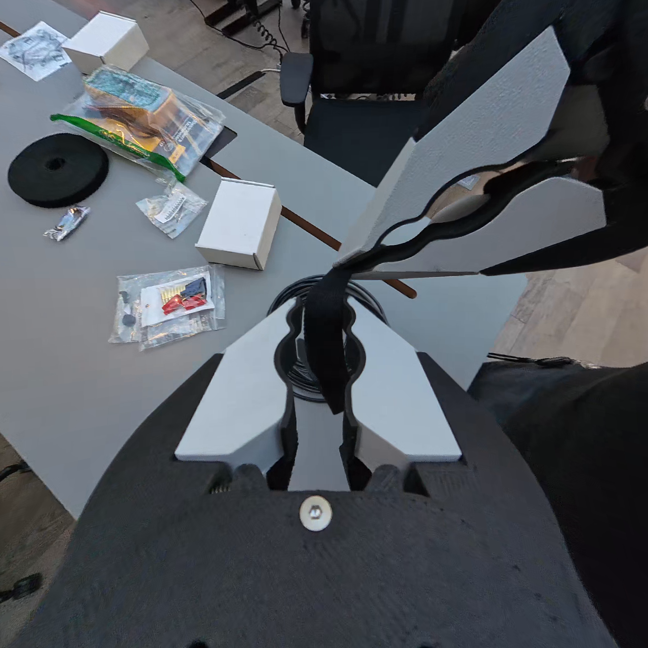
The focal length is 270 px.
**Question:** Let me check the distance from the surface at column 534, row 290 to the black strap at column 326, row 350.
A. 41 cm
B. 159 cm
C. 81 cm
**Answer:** B. 159 cm

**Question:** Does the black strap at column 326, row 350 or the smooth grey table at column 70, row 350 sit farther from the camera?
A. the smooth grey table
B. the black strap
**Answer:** A. the smooth grey table

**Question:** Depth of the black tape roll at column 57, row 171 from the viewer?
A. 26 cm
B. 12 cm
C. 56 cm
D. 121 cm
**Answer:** C. 56 cm

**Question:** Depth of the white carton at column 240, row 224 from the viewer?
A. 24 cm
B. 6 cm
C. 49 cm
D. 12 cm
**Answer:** C. 49 cm

